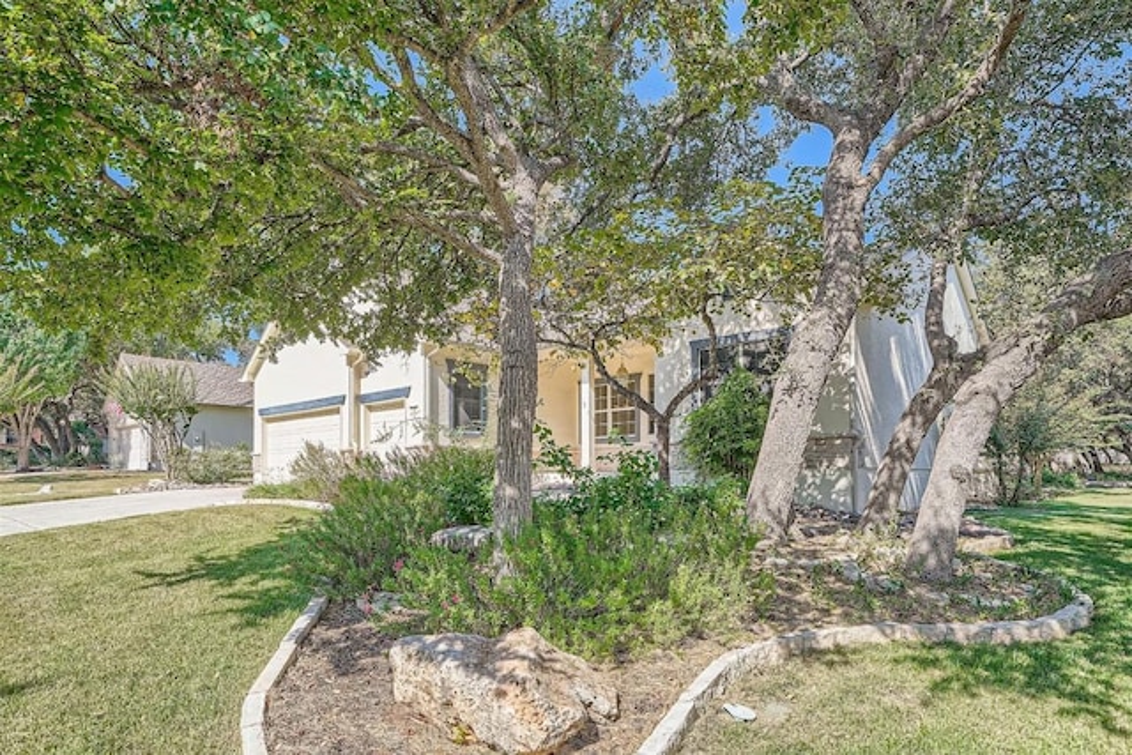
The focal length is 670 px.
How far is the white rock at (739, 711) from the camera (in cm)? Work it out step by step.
Edge pixels: (723, 709), (757, 715)
True size ≈ 19.6 cm
Apparent size = √((757 - 723)² + (715 - 709)²) = 35 px
Distance from the camera = focal length · true size / apparent size = 670 · 19.6 / 35 = 375.2 cm
